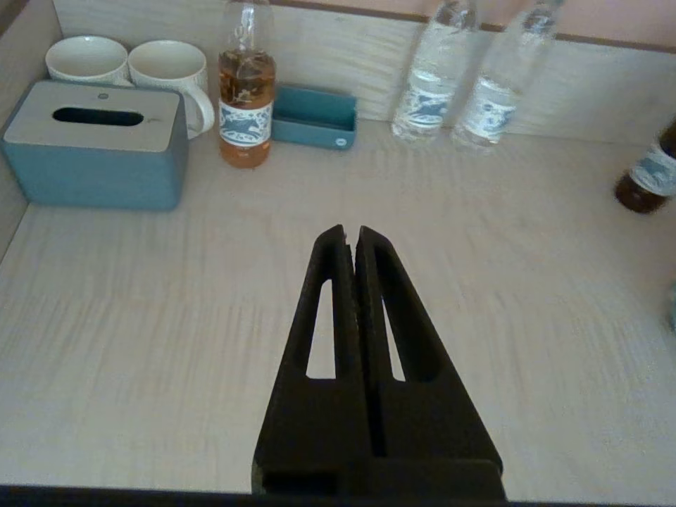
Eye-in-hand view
<question>In the actual world, the tabletop at (139, 339) is how far from pixel (370, 32)? (Unit: cm)</question>
<answer>45.6cm</answer>
<question>Compute the depth of the tabletop at (139, 339) in camera coordinates. (Unit: cm)</question>
<answer>41.7cm</answer>
<question>For this image, is the camera closer to pixel (567, 122) or not, when compared with pixel (363, 44)? Reply YES or NO.</question>
<answer>NO</answer>
<question>Is pixel (225, 332) or is pixel (370, 32) the farther one from the camera?</question>
<answer>pixel (370, 32)</answer>
<question>What is the distance between pixel (225, 332) and pixel (497, 148), measured point to point? (Unit: cm)</question>
<answer>50.1cm</answer>
<question>Given pixel (247, 216) and pixel (497, 148), return the one farther from the camera.</question>
<answer>pixel (497, 148)</answer>
